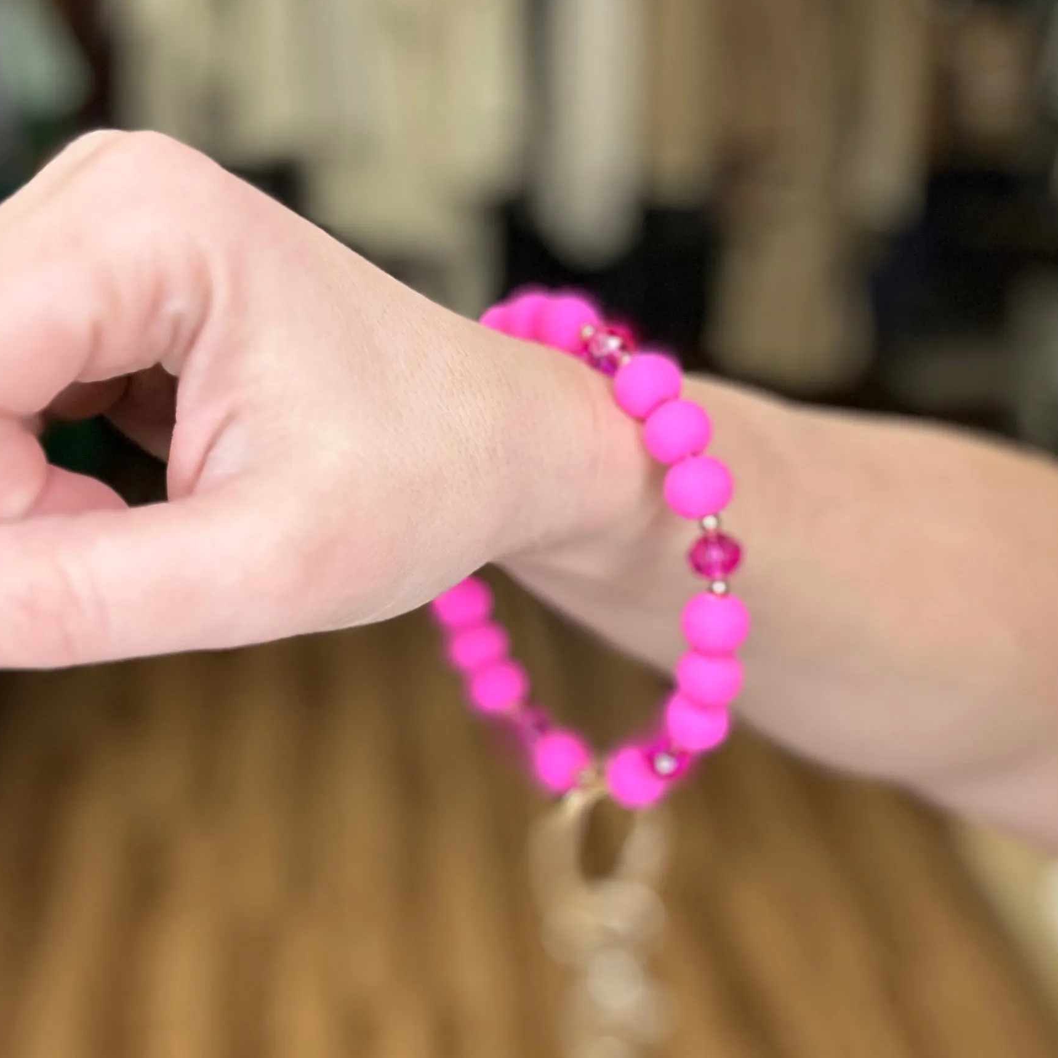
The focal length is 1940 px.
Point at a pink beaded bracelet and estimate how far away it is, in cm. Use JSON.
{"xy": [706, 561], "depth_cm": 32.9}
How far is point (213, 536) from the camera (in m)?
0.263
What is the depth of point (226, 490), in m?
0.269
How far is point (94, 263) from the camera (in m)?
0.254
